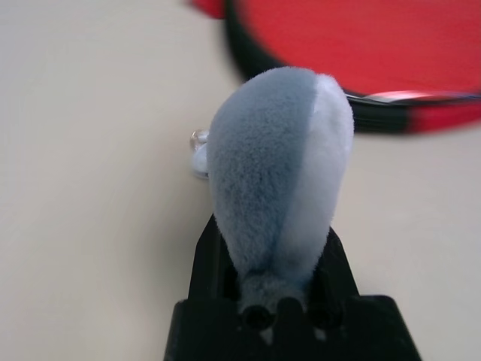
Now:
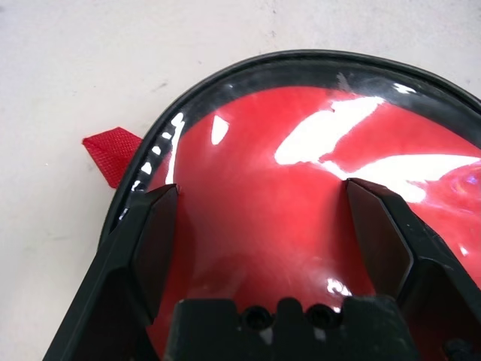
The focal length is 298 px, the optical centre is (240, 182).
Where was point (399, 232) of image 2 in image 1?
on the gripper
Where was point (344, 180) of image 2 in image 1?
out of view
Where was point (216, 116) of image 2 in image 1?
out of view
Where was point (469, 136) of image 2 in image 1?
out of view
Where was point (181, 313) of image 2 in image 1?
on the gripper
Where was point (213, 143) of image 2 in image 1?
out of view
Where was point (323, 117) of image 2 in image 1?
out of view
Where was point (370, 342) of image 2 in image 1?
on the gripper
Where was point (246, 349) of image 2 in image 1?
on the gripper
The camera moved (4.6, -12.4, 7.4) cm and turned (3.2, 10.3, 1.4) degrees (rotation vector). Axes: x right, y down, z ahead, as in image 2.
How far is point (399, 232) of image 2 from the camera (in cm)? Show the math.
Match in image 1: it moves with the camera, so can't triangulate
Estimated depth ≈ 8.1 cm
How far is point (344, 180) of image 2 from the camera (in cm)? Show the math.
Match in image 1: out of view, so can't triangulate
Estimated depth ≈ 12.2 cm
